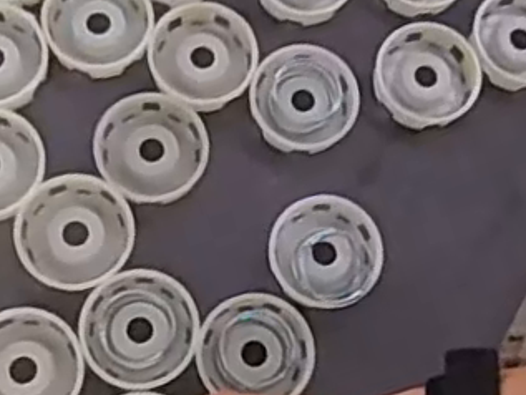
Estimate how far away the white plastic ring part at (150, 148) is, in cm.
55.3
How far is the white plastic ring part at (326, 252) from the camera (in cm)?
54.3
